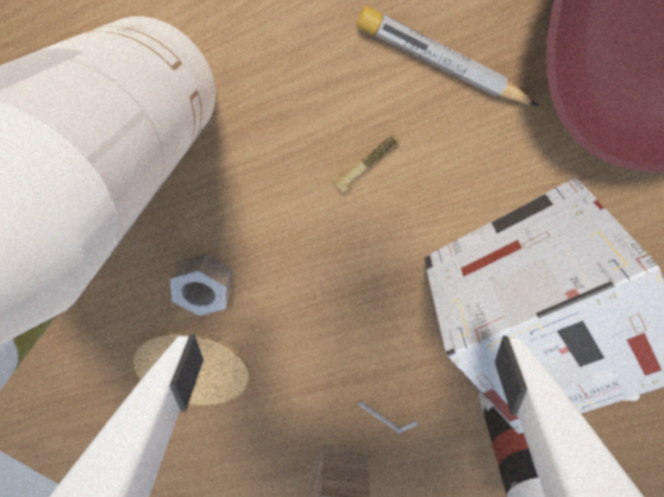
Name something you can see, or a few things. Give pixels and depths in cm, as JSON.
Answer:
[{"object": "bottle", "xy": [67, 165], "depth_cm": 9.9}, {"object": "pencil", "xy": [438, 55], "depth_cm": 17.8}, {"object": "hex key", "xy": [387, 421], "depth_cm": 35.9}, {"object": "box", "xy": [559, 302], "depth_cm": 17.6}, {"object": "coaster", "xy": [217, 370], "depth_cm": 32.0}, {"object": "bolt", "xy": [364, 163], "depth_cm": 21.1}]

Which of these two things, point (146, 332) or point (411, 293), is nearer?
point (411, 293)

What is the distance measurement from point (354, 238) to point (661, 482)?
0.433 m

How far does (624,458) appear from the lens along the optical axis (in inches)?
15.41

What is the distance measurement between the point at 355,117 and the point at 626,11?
0.392 ft

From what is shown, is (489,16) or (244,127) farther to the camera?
(244,127)

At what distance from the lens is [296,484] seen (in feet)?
1.441

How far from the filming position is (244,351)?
12.30 inches

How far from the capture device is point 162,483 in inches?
17.50

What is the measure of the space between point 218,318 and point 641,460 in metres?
0.414

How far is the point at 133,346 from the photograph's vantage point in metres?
0.313

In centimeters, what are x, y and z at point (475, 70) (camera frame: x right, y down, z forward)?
(6.2, -7.7, 18.1)

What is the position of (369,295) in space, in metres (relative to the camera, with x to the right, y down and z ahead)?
(0.025, 0.031, 0.275)

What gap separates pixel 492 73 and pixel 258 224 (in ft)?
0.467

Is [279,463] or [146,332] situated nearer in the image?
[146,332]

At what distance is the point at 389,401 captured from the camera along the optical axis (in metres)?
0.346

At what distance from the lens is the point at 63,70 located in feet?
0.389

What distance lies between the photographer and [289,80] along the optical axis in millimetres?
194
